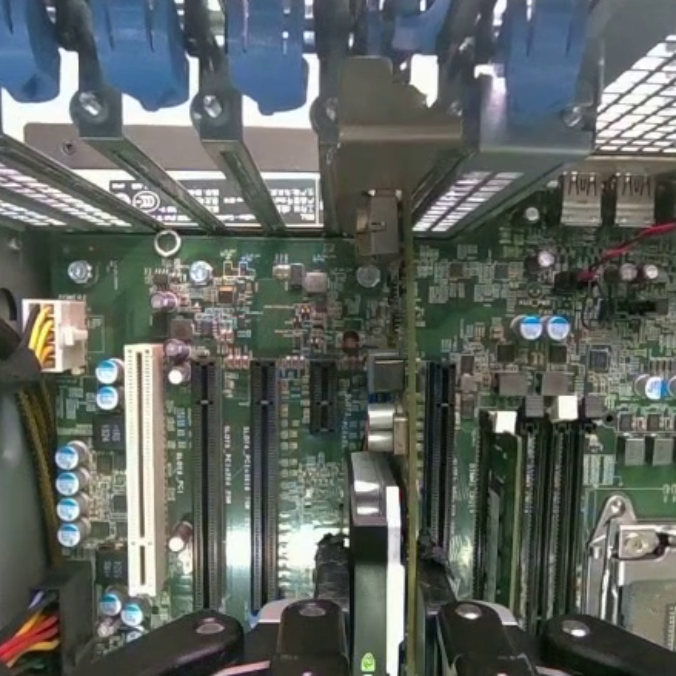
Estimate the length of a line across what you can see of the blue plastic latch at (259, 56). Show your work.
True size ≈ 1.1 cm
Edges: (228, 56), (304, 56)
Size in pixels = 304 - 228 = 76 px
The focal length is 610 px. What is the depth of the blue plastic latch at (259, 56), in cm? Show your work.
Distance from the camera = focal length * true size / size in pixels = 610 * 1.1 / 76 = 8.8 cm
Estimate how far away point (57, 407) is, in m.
0.213
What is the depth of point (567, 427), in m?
0.206
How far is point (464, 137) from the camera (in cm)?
10.5
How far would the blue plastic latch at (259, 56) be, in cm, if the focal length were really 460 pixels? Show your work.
Distance from the camera = focal length * true size / size in pixels = 460 * 1.1 / 76 = 6.7 cm
